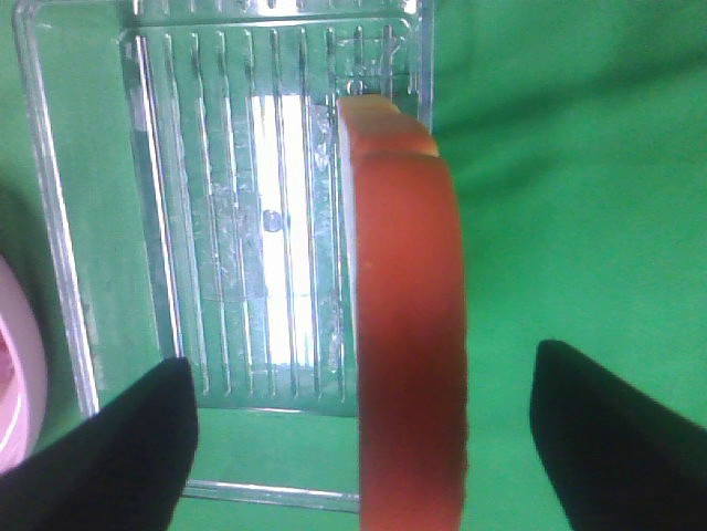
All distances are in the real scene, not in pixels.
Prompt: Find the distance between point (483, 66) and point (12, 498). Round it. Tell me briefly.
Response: About 20 cm apart.

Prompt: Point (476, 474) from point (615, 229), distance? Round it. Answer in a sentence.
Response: I'd say 13 cm.

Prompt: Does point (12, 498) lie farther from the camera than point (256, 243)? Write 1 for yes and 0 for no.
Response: 0

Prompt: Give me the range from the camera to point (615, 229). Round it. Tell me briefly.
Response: Depth: 22 cm.

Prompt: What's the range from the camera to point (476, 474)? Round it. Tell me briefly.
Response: Approximately 26 cm.

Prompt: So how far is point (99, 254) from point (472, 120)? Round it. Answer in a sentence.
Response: It's about 18 cm.

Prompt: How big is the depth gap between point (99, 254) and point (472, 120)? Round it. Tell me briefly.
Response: Around 4 cm, I think.

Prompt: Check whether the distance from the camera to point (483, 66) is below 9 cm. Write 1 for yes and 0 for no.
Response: 0

